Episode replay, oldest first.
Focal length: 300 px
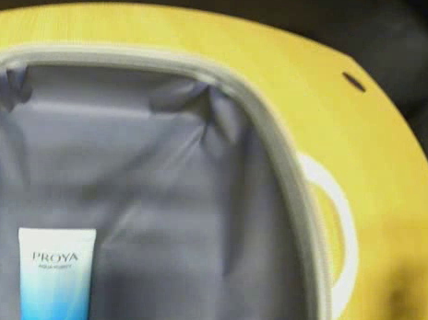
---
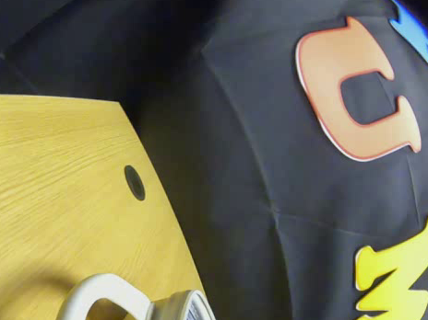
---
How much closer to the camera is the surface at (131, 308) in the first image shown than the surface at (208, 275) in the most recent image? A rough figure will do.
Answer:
382 mm.
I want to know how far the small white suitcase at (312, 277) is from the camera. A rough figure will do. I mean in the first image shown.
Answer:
~145 mm.
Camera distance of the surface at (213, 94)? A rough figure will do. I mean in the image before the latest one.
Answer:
~220 mm.
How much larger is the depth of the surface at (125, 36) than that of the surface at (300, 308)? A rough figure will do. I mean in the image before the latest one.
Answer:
~180 mm.
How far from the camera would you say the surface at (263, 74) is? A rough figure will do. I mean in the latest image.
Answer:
~444 mm.
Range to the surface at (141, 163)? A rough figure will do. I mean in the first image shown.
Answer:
~205 mm.
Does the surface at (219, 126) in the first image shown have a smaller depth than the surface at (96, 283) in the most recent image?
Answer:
No.
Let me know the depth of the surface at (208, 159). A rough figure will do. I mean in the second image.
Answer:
~473 mm.
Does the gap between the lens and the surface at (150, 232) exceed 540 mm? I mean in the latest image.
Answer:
No.
